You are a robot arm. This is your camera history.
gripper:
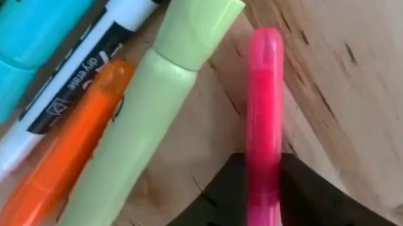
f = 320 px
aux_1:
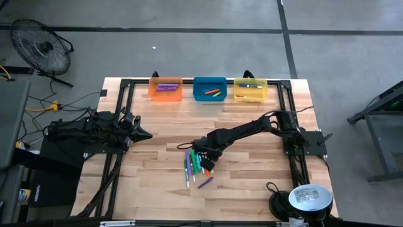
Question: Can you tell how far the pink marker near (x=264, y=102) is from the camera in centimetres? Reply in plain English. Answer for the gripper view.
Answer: The pink marker near (x=264, y=102) sits about 8.4 cm away.

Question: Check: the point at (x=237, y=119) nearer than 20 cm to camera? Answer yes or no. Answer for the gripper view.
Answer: Yes

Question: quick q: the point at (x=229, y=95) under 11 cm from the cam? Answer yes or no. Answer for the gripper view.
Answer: Yes

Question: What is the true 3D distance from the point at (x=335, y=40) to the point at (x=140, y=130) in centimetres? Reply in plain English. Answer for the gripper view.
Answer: Looks like 5.7 cm.

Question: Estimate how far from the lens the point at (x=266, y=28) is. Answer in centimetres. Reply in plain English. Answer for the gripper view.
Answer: It's roughly 8.1 cm from the lens.

